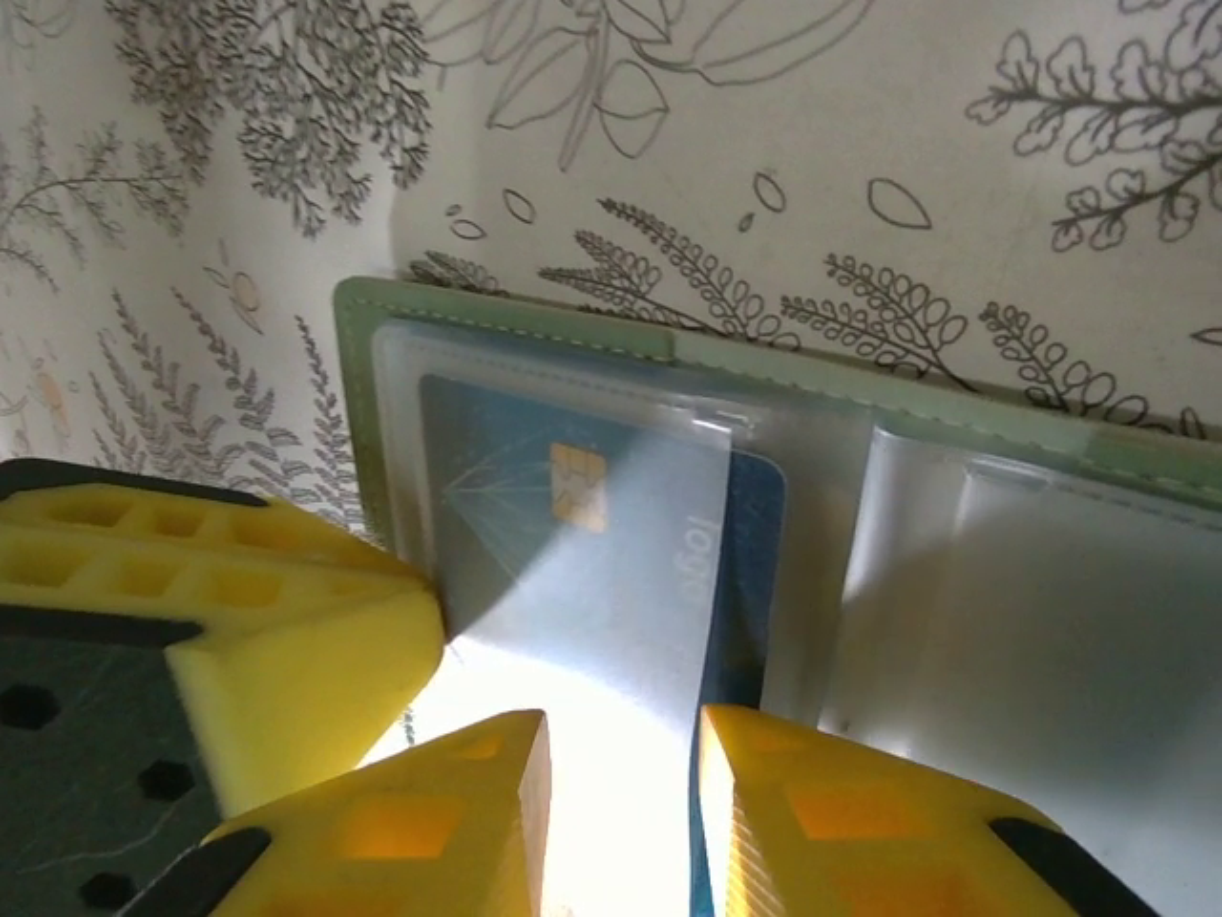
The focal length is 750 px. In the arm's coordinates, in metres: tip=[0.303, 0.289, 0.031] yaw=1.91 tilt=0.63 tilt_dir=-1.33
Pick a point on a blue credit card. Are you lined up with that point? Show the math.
Blue credit card: pixel (575, 554)
Where the gripper would land if it went straight down: (665, 701)
Gap right in the image ≈ -0.012 m
Gap up in the image ≈ 0.019 m
Image right, in the arm's axes = (cos(yaw), sin(yaw)) = (cos(1.91), sin(1.91)) = (-0.333, 0.943)
Image up, in the arm's axes = (-sin(yaw), cos(yaw)) = (-0.943, -0.333)
Move = gap right · image right + gap up · image up = -0.012 · (-0.333, 0.943) + 0.019 · (-0.943, -0.333) = (-0.014, -0.018) m
New position = tip + move = (0.303, 0.289) + (-0.014, -0.018) = (0.289, 0.271) m
Length of the move = √((-0.014)² + (-0.018)²) = 0.023 m
Lined up (within 0.02 m)? 0.023 ≥ 0.02, so no
